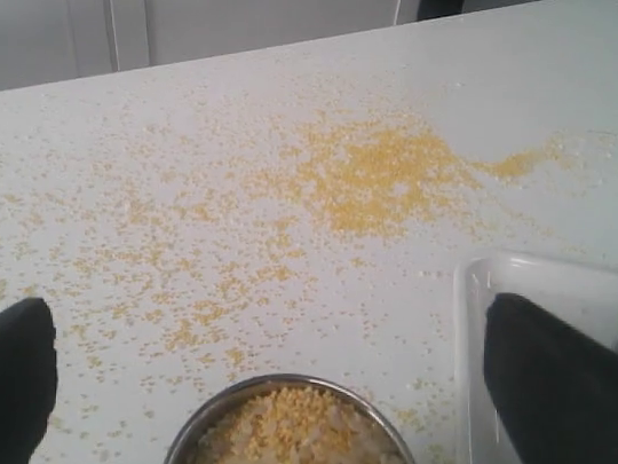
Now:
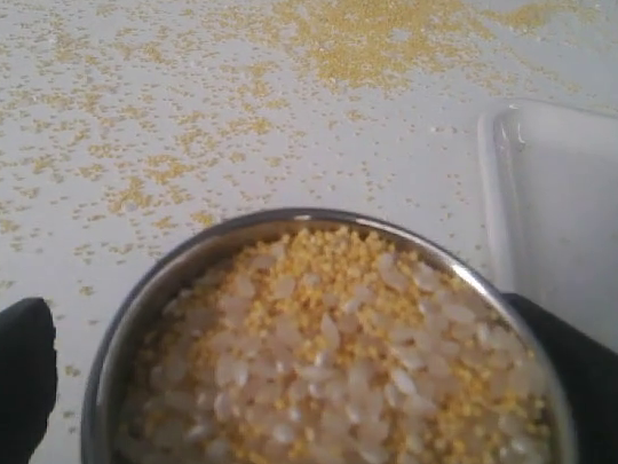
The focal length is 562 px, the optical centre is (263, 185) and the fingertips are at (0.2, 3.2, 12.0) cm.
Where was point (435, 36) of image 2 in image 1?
[429, 188]
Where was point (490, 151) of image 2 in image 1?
[462, 296]
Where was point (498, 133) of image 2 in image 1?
[470, 280]
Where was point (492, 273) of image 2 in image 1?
[455, 402]
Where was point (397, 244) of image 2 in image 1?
[342, 399]
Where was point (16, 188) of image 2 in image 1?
[100, 331]
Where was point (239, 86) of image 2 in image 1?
[267, 239]
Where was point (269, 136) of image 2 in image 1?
[288, 282]
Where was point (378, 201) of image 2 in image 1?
[371, 338]
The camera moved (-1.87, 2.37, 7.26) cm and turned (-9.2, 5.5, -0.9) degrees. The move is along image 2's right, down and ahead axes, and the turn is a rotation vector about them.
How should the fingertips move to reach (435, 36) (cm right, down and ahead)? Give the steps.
In image 1: (429, 188)
Lens distortion: small
With the camera's turn undone = (429, 188) rotated by (9.2, -5.5, 0.9) degrees = (374, 100)
Disparity in y = 100 − 36 = 64 px
Pixels from centre = 100 − 185 = -85 px
Depth = (focal length × move down − pixels from centre × move ahead) ÷ disparity = (562 × 2.37 − (-85) × 7.26) ÷ 64 = (1331.94 − (-617.1)) ÷ 64 = 1949.04 ÷ 64 = 30.5 cm
Right of the camera = (x − centre x) × depth ÷ focal length = (435 − 263) × 30.5 ÷ 562 = 9.3 cm
Down from the camera = (y − centre y) × depth ÷ focal length = (36 − 185) × 30.5 ÷ 562 = -8.1 cm
Offset = (right, down, depth) − fingertips = (9.3, -8.1, 30.5) − (0.2, 3.2, 12.0) = (9.1, -11.3, 18.5) cm
Between the fingers? no
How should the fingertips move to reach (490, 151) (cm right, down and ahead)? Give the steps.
In image 1: (462, 296)
Lens distortion: small
With the camera's turn undone = (462, 296) rotated by (9.2, -5.5, 0.9) degrees = (399, 205)
Disparity in x = 399 − 490 = -91 px
Pixels from centre = 399 − 263 = 136 px
Depth = (focal length × move right − pixels from centre × move ahead) ÷ disparity = (562 × (-1.87) − 136 × 7.26) ÷ (-91) = (-1050.94 − 987.36) ÷ (-91) = -2038.3 ÷ (-91) = 22.4 cm
Right of the camera = (x − centre x) × depth ÷ focal length = (490 − 263) × 22.4 ÷ 562 = 9.0 cm
Down from the camera = (y − centre y) × depth ÷ focal length = (151 − 185) × 22.4 ÷ 562 = -1.4 cm
Offset = (right, down, depth) − fingertips = (9.0, -1.4, 22.4) − (0.2, 3.2, 12.0) = (8.8, -4.6, 10.4) cm
Between the fingers? no
